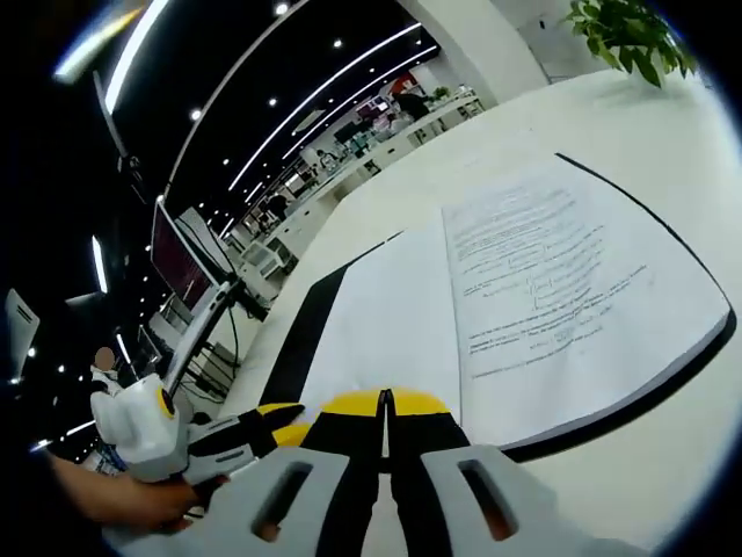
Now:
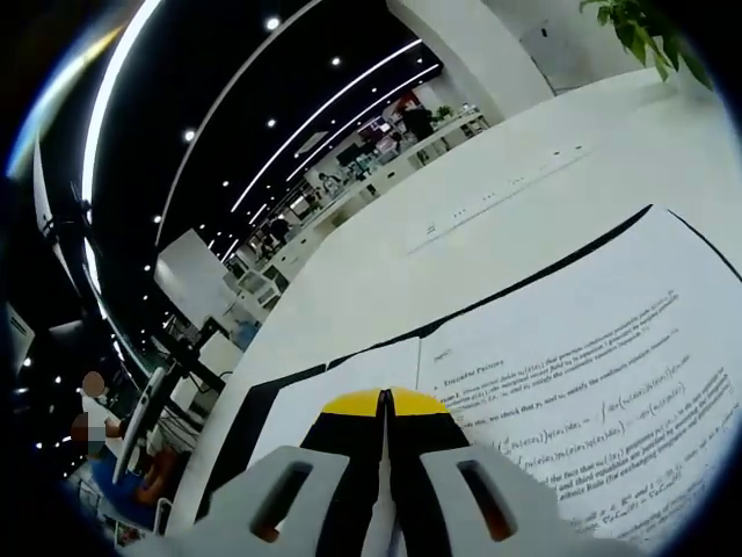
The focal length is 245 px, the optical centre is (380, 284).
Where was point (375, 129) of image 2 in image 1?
[373, 108]
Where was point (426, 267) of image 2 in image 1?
[436, 192]
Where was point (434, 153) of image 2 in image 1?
[431, 133]
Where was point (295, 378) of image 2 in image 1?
[355, 260]
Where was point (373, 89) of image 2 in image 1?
[371, 70]
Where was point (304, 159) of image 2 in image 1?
[300, 137]
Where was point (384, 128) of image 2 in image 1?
[382, 107]
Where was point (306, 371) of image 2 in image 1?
[365, 253]
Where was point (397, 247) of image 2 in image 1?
[414, 189]
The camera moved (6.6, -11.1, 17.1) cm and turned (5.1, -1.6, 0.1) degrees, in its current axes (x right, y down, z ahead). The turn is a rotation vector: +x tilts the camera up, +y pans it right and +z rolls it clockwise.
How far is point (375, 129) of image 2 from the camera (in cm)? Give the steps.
Same point in image 1: (373, 108)
Lens distortion: too large to triangulate
Depth ≈ 416.6 cm
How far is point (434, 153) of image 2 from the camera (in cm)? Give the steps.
Same point in image 1: (431, 133)
Lens distortion: too large to triangulate
Depth ≈ 396.6 cm
